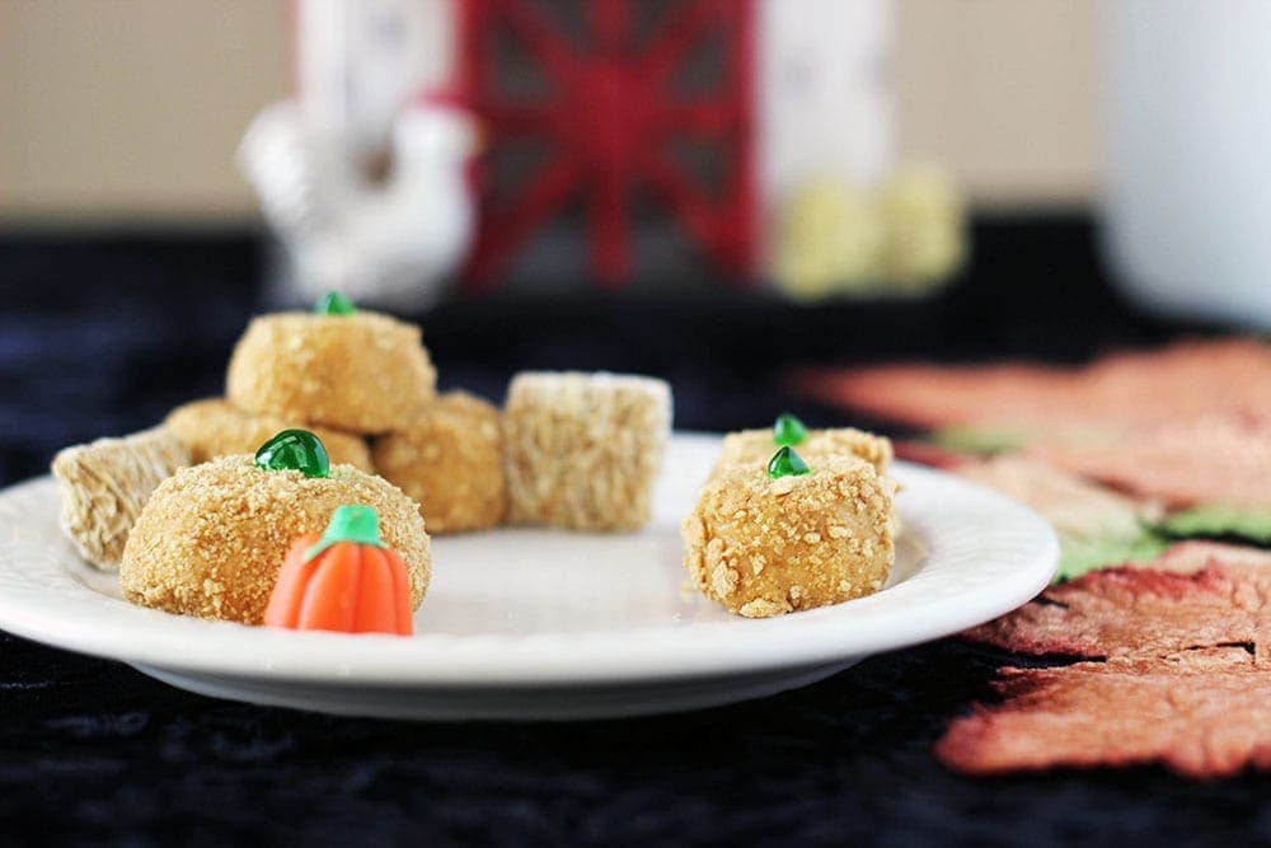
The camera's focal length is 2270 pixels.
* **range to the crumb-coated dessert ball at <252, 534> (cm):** 31.7
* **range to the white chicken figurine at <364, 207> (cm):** 78.2
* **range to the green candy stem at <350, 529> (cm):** 30.4
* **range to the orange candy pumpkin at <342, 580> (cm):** 30.0
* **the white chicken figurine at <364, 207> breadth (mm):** 69
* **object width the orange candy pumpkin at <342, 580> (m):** 0.018
